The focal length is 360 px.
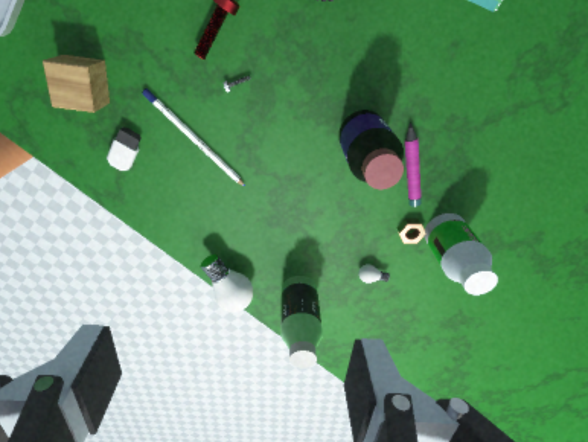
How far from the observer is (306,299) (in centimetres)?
44.1

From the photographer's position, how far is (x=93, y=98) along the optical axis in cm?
32.3

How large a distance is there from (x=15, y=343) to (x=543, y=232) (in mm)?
1886

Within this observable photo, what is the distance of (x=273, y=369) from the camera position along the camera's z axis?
1.56 metres

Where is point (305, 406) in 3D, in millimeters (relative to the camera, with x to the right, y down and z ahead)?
(52, 907, 1711)

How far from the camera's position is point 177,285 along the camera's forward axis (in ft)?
4.28

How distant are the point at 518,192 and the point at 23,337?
1816 mm

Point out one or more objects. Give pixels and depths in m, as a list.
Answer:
- bottle [372, 150]: 0.306 m
- marker [413, 168]: 0.393 m
- bolt [235, 83]: 0.350 m
- plug [124, 150]: 0.368 m
- block [76, 83]: 0.312 m
- pencil [191, 134]: 0.372 m

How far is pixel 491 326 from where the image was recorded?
535mm

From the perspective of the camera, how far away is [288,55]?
1.135 ft

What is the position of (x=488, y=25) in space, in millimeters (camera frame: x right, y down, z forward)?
(166, -167, 342)

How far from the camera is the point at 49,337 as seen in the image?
4.709 feet

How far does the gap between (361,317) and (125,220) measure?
346 mm

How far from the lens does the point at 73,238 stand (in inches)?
46.74
